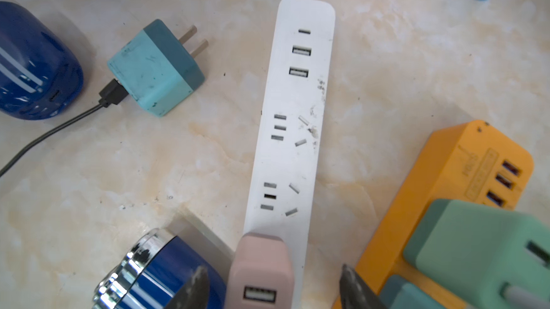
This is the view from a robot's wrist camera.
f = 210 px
remaining gripper advance to the blue shaver at (162, 267) (m) = 0.017
up-down alignment to the pink adapter at (257, 258), tool frame (m; use signs: + is down) = -0.016
gap fingertips the orange strip at (436, 182) (m) = 0.113
hand lateral shift for the blue shaver at (162, 267) (m; positive means right) = -0.063
the pink adapter at (257, 258) lateral offset relative to the gripper (m; positive means right) = -0.007
